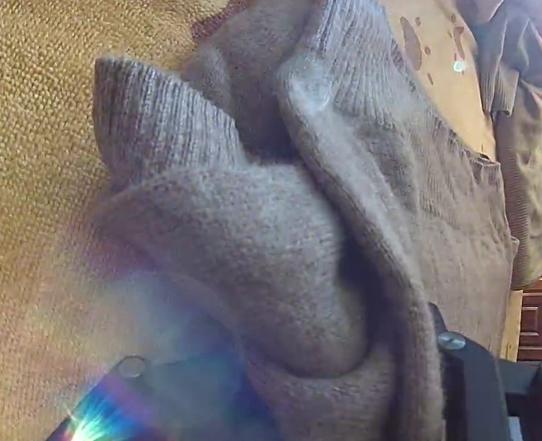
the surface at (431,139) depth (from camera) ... 20.1 centimetres
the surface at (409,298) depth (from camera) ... 7.7 centimetres
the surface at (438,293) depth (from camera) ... 17.5 centimetres
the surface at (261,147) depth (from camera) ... 9.6 centimetres
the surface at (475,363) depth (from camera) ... 7.1 centimetres
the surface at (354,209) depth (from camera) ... 8.2 centimetres
